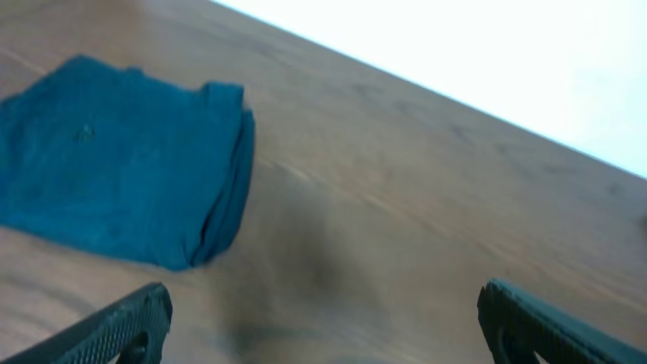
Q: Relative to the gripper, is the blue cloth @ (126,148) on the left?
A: Yes.
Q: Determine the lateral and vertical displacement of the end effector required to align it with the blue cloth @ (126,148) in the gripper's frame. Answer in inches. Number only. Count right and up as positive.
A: [-9.0, -2.2]
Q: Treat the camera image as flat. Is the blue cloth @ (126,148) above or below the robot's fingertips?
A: Above.
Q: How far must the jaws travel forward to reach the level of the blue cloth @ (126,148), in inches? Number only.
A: 11.0
